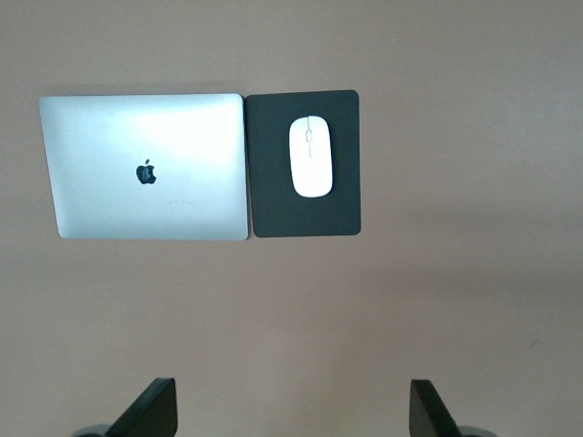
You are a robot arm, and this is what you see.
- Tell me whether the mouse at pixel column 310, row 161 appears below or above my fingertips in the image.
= above
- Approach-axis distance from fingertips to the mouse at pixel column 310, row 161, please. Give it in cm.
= 42.1
